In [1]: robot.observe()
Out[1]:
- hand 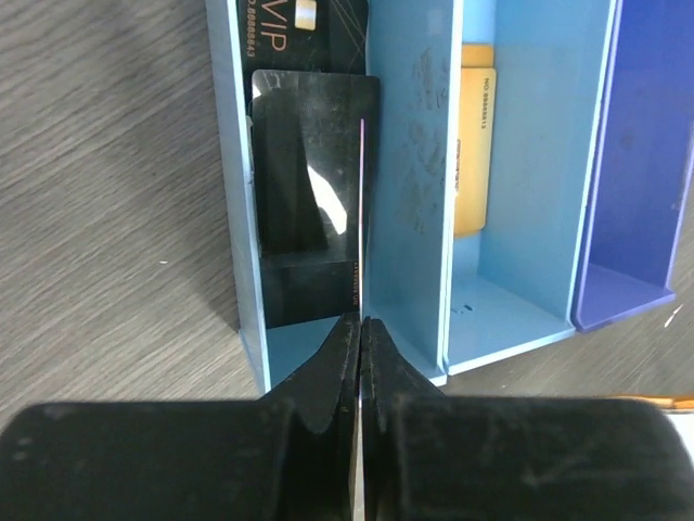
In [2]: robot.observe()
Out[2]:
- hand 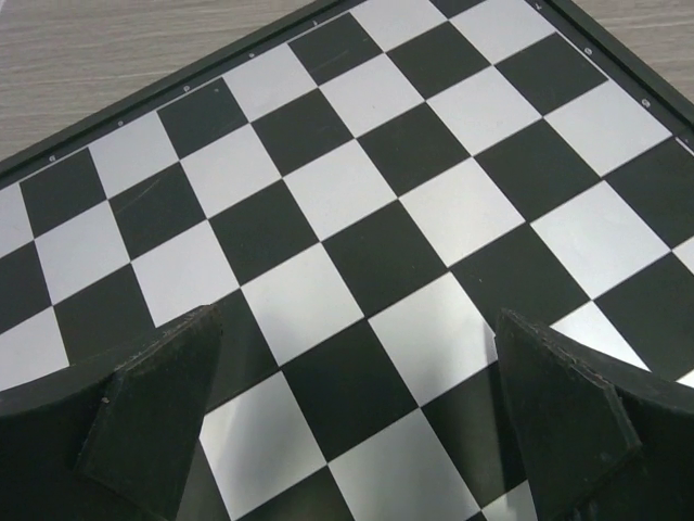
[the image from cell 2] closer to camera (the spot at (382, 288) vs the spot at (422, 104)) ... the spot at (382, 288)
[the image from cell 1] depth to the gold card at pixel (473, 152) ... 24.6 cm
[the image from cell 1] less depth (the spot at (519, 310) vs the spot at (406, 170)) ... the spot at (406, 170)
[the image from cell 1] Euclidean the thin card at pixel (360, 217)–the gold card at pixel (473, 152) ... 7.6 cm
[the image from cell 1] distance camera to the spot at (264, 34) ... 18.4 cm
